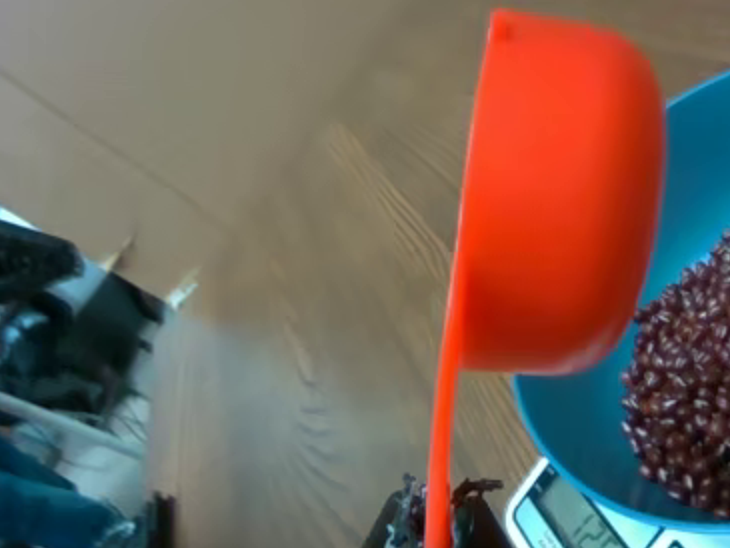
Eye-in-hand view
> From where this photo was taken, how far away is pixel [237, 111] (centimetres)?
91.7 centimetres
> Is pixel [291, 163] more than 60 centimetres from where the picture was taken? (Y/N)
Y
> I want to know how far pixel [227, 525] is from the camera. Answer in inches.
21.5 inches
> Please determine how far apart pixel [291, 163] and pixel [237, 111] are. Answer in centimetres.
10.1 centimetres
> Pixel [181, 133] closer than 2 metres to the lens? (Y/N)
Y
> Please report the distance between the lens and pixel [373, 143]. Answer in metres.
0.769 metres
